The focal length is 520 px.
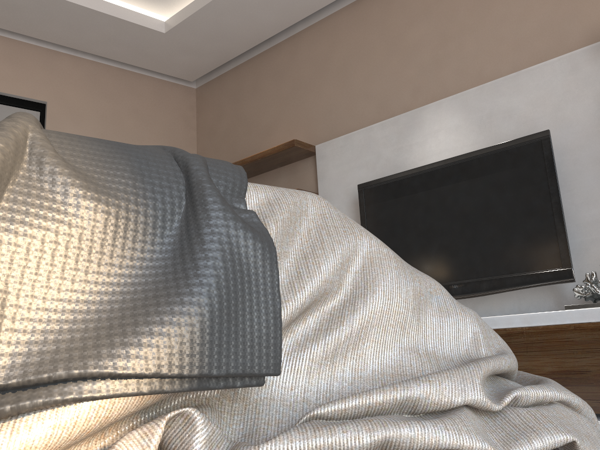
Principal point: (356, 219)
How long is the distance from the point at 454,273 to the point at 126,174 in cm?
220

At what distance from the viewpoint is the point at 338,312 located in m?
0.57

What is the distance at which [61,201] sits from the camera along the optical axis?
41 cm

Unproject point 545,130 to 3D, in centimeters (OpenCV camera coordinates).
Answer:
(86, -40, 234)

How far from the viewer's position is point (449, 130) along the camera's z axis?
281cm

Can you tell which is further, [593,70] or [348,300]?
[593,70]

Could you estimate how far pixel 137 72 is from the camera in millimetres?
4079

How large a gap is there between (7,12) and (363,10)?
2.24m

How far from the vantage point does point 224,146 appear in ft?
13.4

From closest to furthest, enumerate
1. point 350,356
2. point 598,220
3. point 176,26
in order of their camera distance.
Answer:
point 350,356 < point 598,220 < point 176,26

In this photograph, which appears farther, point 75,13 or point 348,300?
point 75,13

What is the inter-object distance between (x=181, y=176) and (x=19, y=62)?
381 centimetres

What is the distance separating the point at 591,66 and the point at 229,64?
110 inches

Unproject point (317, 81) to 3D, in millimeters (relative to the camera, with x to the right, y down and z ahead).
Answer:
(-265, -949, 3527)

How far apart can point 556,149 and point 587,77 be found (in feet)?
1.17

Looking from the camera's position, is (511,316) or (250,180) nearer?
(511,316)

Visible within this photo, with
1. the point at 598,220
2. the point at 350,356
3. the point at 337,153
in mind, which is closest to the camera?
the point at 350,356

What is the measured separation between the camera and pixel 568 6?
8.32 feet

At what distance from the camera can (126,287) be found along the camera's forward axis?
421mm

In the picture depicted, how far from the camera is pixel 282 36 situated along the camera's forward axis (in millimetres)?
3803

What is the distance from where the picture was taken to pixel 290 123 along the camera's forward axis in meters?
3.64

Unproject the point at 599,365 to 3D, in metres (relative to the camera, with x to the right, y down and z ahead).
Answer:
(0.87, 0.53, 1.85)

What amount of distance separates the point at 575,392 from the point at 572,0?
6.04 ft
